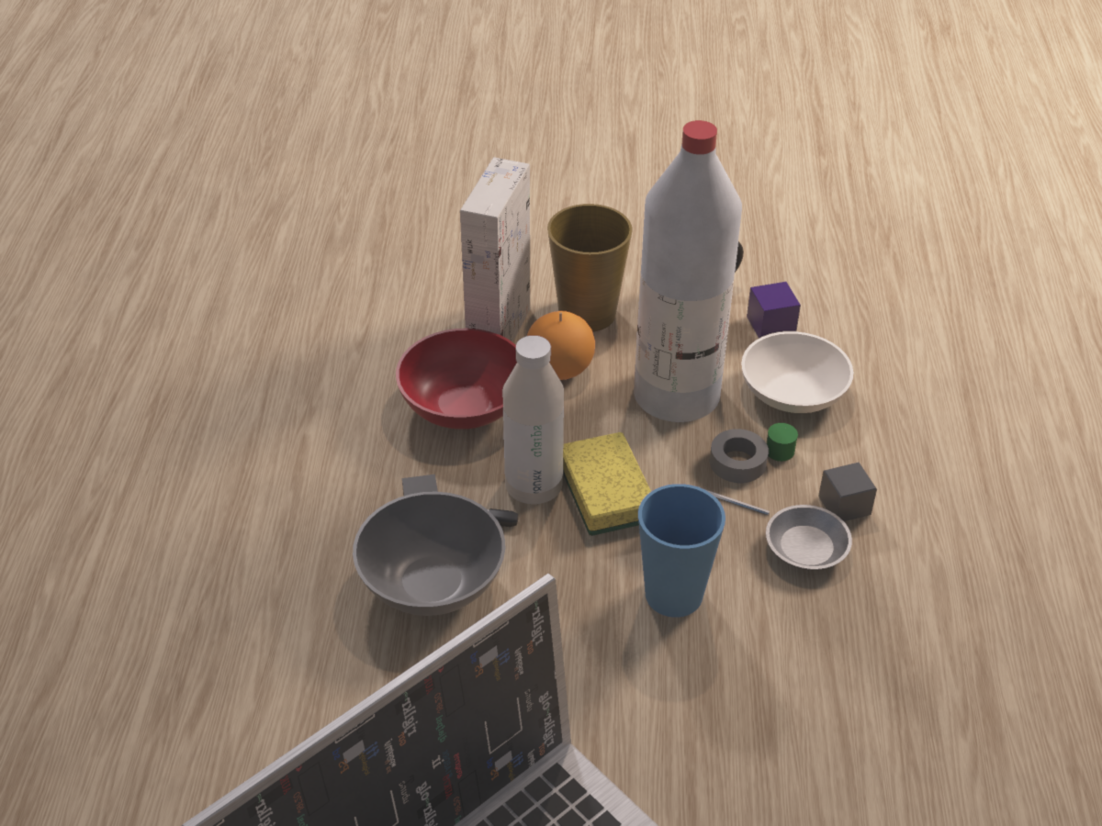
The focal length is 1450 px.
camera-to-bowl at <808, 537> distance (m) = 1.3
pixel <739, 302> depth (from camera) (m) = 1.6
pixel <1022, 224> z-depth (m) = 1.7
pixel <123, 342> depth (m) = 1.5
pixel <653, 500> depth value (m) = 1.2
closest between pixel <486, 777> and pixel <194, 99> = pixel <486, 777>
